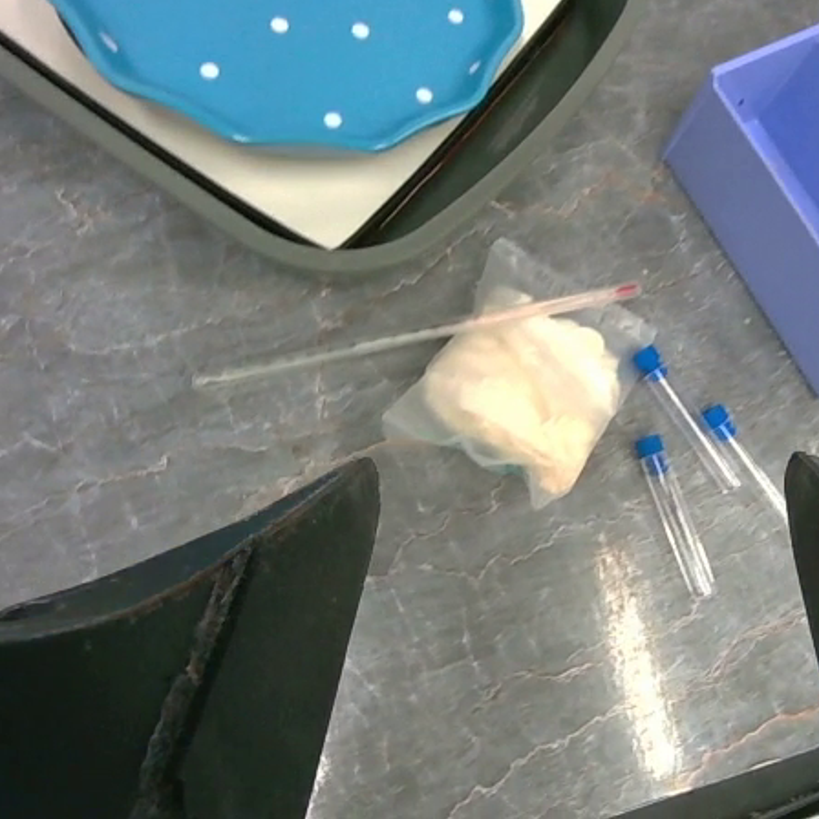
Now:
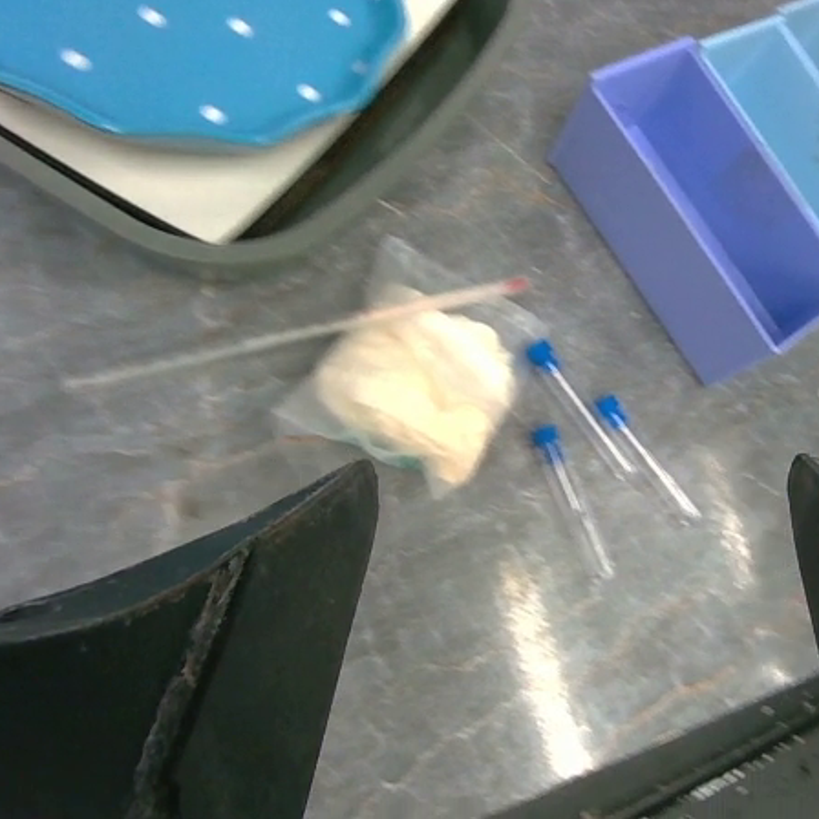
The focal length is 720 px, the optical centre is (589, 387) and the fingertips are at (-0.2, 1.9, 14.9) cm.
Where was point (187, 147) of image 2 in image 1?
[307, 153]
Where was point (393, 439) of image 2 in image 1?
[497, 447]
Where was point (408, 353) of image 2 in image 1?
[513, 359]
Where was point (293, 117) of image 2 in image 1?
[409, 122]
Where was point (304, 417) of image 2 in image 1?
[410, 421]
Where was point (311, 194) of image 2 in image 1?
[426, 196]
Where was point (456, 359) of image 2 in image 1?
[561, 365]
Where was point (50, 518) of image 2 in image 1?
[178, 507]
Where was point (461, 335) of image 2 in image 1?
[567, 340]
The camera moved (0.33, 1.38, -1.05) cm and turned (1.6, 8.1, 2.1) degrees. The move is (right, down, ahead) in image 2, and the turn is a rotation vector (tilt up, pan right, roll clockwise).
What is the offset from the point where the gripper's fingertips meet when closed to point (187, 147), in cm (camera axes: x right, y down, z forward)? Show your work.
In image 1: (307, 153)
Lens distortion: small
With the camera's turn undone = (307, 153) rotated by (-1.6, -8.1, -2.1) degrees = (176, 173)
Shift in y = 173 - 147 = 26 px
Pixels from centre = 173 - 387 = -214 px
Depth = (focal length * move down - pixels from centre * move ahead) / shift = (720 * 1.38 - (-214) * (-1.05)) / 26 = (993.6 - 224.7) / 26 = 768.9 / 26 = 29.6 cm
Right of the camera ≈ -16.8 cm
Down from the camera ≈ -10.0 cm
From the fingertips = (right, down, depth) - fingertips = (-16.8, -10.0, 29.6) - (-0.2, 1.9, 14.9) = (-16.6, -11.9, 14.7) cm
Is that point where the fingertips would close? no
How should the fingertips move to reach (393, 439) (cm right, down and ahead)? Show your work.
In image 1: (497, 447)
Lens distortion: small
With the camera's turn undone = (497, 447) rotated by (-1.6, -8.1, -2.1) degrees = (393, 475)
Shift in y = 475 - 439 = 36 px
Pixels from centre = 475 - 387 = 88 px
Depth = (focal length * move down - pixels from centre * move ahead) / shift = (720 * 1.38 - 88 * (-1.05)) / 36 = (993.6 - (-92.4)) / 36 = 1086 / 36 = 30.2 cm
Right of the camera = (x - centre x) * depth / focal length = (393 - 589) * 30.2 / 720 = -8.2 cm
Down from the camera = (y - centre y) * depth / focal length = (439 - 387) * 30.2 / 720 = 2.2 cm
From the fingertips = (right, down, depth) - fingertips = (-8.2, 2.2, 30.2) - (-0.2, 1.9, 14.9) = (-8.0, 0.3, 15.3) cm
Is that point where the fingertips would close? no
